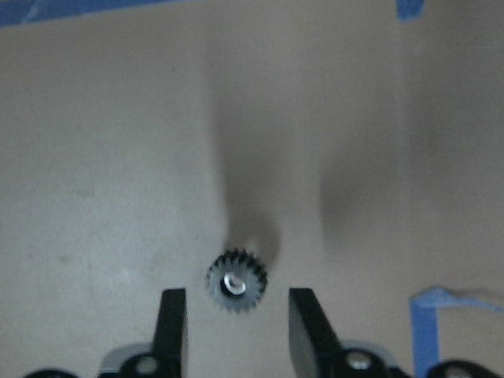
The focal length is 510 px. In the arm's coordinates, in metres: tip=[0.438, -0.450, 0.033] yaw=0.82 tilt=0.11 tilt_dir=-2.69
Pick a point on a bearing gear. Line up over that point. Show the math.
Bearing gear: at (237, 281)
Where the gripper would land: (240, 281)
Offset right in the image ≈ -0.001 m
Offset up in the image ≈ -0.001 m
Image right, in the arm's axes = (cos(yaw), sin(yaw)) = (cos(0.82), sin(0.82)) = (0.682, 0.731)
Image up, in the arm's axes = (-sin(yaw), cos(yaw)) = (-0.731, 0.682)
Move = offset right × image right + offset up × image up = -0.001 × (0.682, 0.731) + (-0.001) × (-0.731, 0.682) = (0.000, -0.001) m
Target = tip + move = (0.438, -0.450) + (0.000, -0.001) = (0.438, -0.451) m
Length of the move = √(0.000² + (-0.001)²) = 0.001 m
Lined up already (within 0.02 m)? 0.001 < 0.02, so yes
